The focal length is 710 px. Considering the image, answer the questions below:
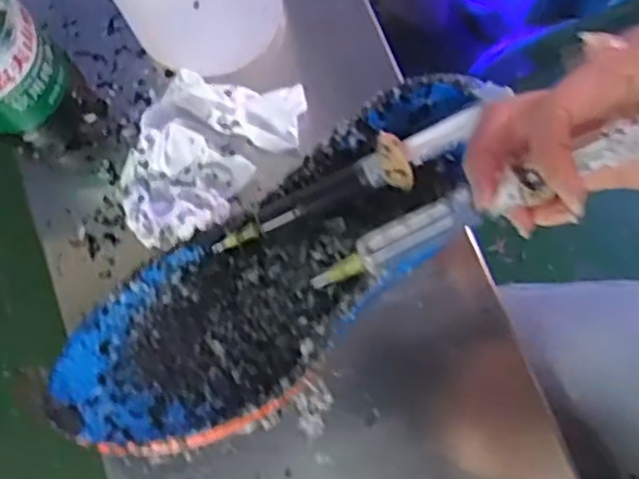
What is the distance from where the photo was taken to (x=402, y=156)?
0.357 metres

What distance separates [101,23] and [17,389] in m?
0.231

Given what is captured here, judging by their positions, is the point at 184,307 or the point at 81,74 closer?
the point at 184,307

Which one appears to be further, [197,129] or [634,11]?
[634,11]

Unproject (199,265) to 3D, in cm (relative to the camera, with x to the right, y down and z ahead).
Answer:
(-6.5, 1.4, 38.7)

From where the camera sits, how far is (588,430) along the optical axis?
0.457m

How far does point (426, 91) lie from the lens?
0.390 m

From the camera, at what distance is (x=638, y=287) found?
0.502 m

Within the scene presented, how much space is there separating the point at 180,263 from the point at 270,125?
97 millimetres

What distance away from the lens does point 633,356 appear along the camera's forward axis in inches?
18.16

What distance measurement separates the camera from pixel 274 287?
1.255ft

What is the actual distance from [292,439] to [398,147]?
0.167 meters

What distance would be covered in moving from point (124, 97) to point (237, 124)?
0.271ft

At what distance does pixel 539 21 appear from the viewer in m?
1.134

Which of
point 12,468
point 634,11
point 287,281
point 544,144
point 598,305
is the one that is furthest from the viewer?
point 634,11

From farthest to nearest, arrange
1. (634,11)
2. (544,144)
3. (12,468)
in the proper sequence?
(634,11) → (12,468) → (544,144)

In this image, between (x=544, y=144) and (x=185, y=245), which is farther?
(x=185, y=245)

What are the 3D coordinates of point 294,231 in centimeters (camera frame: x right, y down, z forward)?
(-1.3, -0.4, 37.9)

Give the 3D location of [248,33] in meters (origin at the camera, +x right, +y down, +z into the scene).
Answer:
(-0.040, -0.116, 0.403)

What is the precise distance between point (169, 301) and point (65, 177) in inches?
4.28

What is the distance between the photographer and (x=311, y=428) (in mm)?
387

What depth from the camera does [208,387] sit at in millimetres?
375

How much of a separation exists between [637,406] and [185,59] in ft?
1.159
